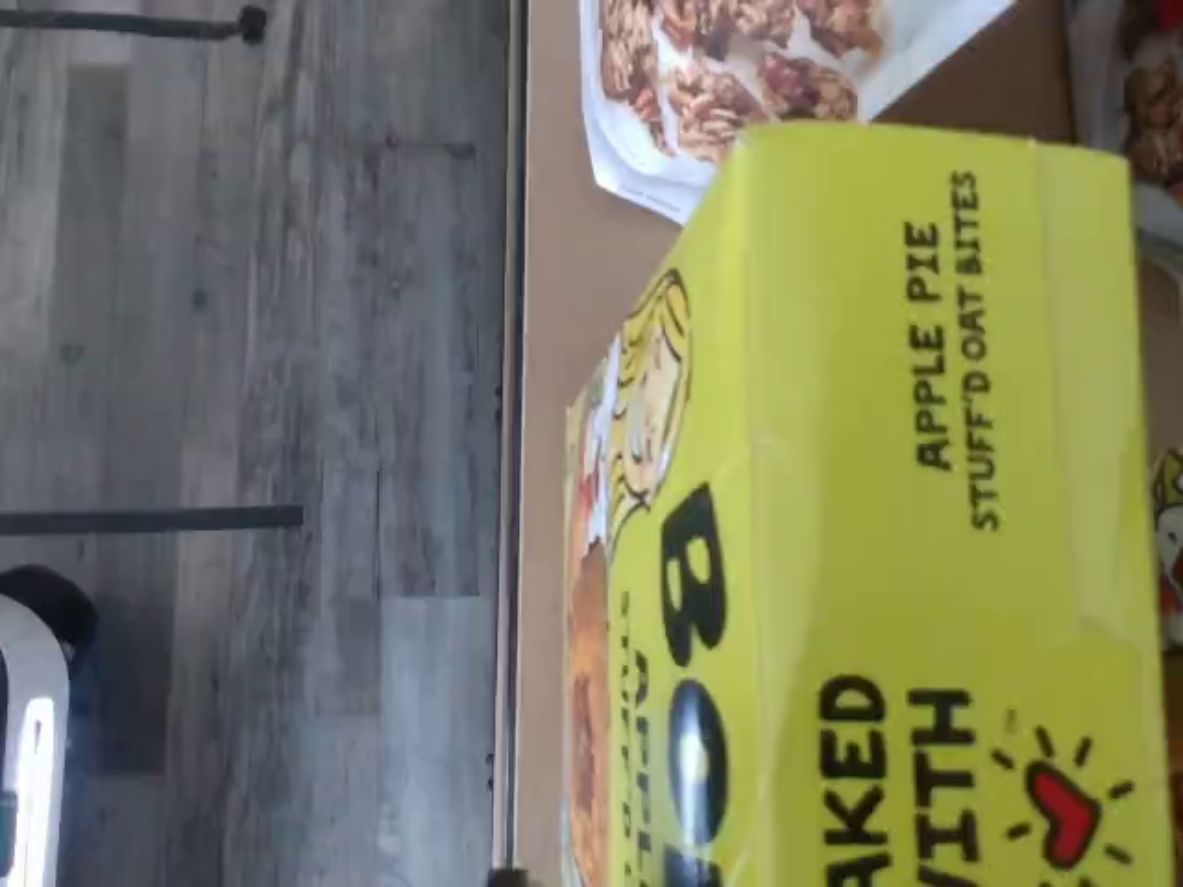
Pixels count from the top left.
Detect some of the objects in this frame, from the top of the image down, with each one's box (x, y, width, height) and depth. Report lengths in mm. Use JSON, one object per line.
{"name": "white snack bag", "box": [573, 0, 442, 224], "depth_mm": 236}
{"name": "yellow-green snack box", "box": [562, 124, 608, 763], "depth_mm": 118}

